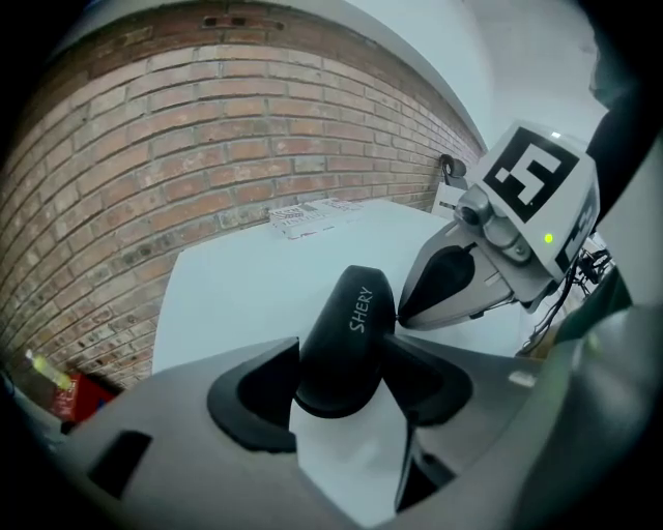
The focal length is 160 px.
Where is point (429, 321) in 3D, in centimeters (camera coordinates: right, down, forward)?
(8.5, 5.3, 12.5)

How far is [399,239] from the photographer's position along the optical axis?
14.44 inches

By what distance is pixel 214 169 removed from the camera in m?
0.30

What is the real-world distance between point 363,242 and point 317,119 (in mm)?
422

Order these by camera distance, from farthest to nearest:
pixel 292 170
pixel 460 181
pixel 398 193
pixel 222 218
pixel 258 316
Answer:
pixel 460 181 → pixel 398 193 → pixel 292 170 → pixel 222 218 → pixel 258 316

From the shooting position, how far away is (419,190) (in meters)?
0.91

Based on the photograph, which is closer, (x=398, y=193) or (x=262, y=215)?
(x=262, y=215)

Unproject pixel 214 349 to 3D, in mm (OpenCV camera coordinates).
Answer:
(-142, 101, 143)

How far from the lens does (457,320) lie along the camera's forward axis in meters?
0.11

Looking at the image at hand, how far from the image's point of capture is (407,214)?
1.724 feet

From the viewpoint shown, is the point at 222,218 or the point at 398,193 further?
the point at 398,193

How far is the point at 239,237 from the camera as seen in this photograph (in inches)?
14.75

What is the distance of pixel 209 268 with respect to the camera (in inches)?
10.48

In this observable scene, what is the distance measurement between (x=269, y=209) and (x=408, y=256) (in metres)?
0.41

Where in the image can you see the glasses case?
[346,343]

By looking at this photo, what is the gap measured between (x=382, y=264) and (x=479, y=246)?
186 millimetres

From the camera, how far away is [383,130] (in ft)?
1.78

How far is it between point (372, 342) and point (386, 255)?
0.23 metres
